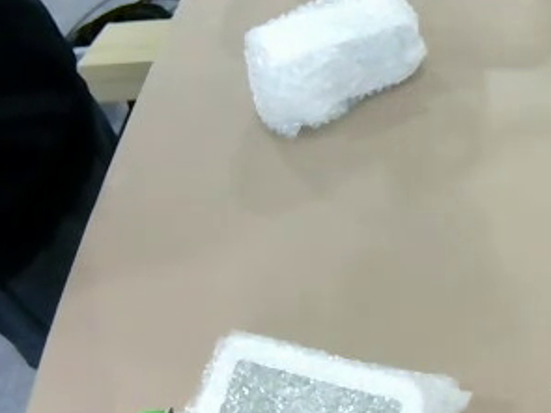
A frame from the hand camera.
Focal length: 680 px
Q1. What's the depth to pixel column 187, row 292 in inches? Number only.
A1. 20.9

Q2. Is the gap between the camera and pixel column 172, row 326 smaller than 10 inches?
A2. No.

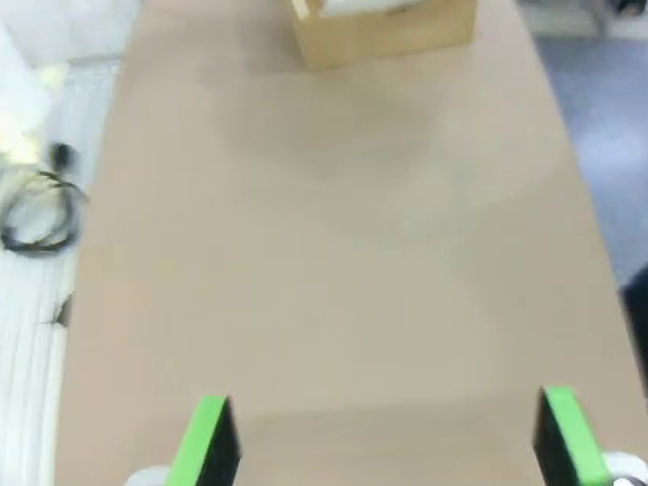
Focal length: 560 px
Q3. What's the depth to pixel column 39, row 391 in inches? Number only.
A3. 26.8

Q4. Is the gap between the camera and pixel column 410, row 446 smaller than 11 inches?
A4. No.

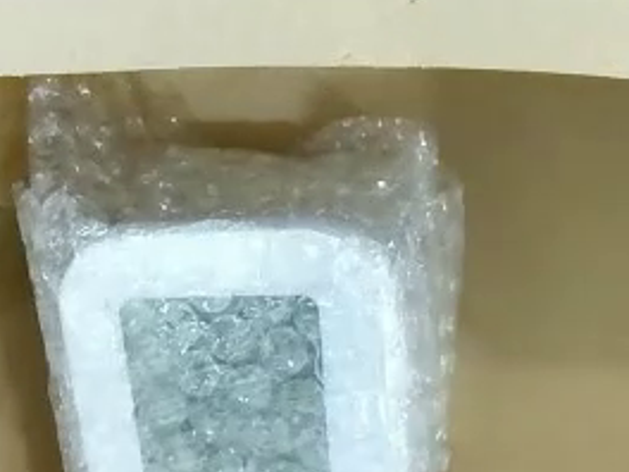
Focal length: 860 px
Q5. What's the depth to pixel column 453, row 237 in inches? Number only.
A5. 7.3

Q6. Is the gap between the camera and pixel column 561, row 218 smaller than 5 inches?
A6. No.

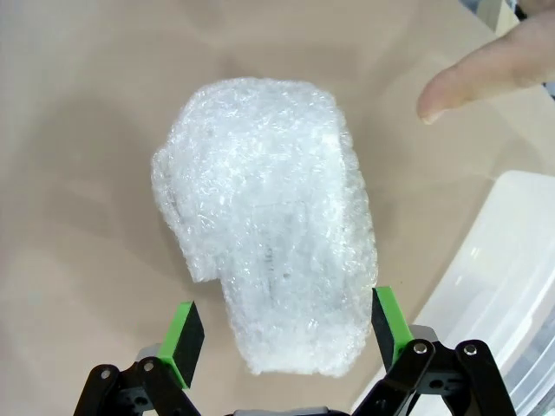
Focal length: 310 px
Q7. What's the depth to pixel column 228, row 254 in inches? Number only.
A7. 4.4

Q8. Is the gap between the camera and pixel column 81, row 46 smaller than 2 inches?
A8. No.

